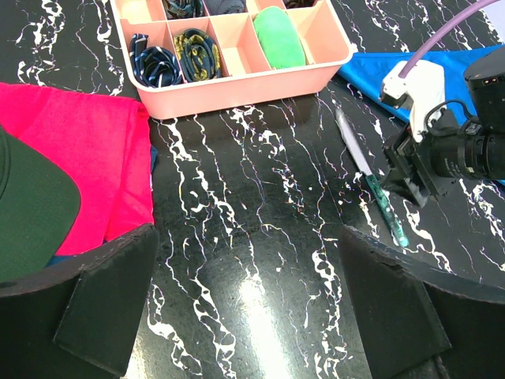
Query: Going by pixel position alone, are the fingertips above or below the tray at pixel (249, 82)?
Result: below
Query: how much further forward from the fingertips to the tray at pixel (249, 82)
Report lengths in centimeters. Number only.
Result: 28.8
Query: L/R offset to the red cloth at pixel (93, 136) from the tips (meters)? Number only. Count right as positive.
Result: -0.195
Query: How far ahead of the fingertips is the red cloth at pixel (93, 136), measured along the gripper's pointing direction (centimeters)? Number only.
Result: 21.1
